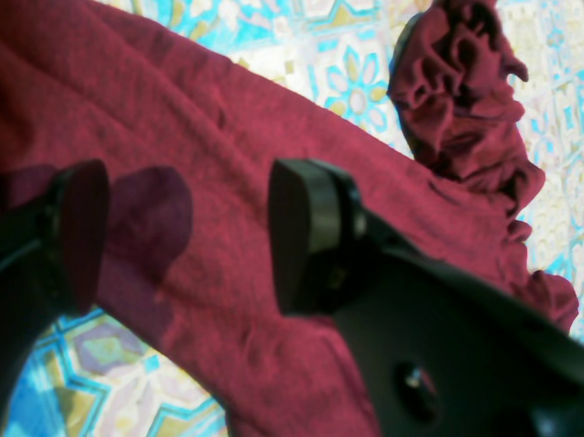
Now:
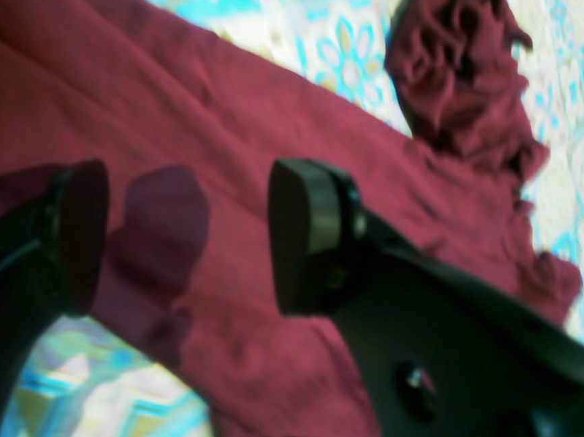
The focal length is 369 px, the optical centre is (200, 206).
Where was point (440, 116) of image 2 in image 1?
[440, 141]
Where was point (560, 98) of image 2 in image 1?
[555, 123]
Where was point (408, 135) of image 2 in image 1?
[409, 157]
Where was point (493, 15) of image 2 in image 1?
[490, 47]
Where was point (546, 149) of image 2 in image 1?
[541, 171]
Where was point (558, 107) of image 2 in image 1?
[553, 132]
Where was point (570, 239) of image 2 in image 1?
[565, 260]
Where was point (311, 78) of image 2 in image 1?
[320, 103]
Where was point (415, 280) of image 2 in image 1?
on the gripper
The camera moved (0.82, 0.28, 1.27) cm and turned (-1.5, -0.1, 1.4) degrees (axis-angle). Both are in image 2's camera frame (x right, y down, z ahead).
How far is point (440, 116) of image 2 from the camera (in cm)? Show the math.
Match in image 1: (440, 141)
Lens distortion: small
Corrected for the turn = (440, 141) rotated by (1.5, 0.1, -1.4) degrees = (440, 125)
Parallax in y = 125 − 116 = 9 px, too small to triangulate
Depth ≈ 25.1 cm
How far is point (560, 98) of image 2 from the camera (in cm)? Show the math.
Match in image 1: (555, 123)
Lens distortion: too large to triangulate
Depth ≈ 37.6 cm
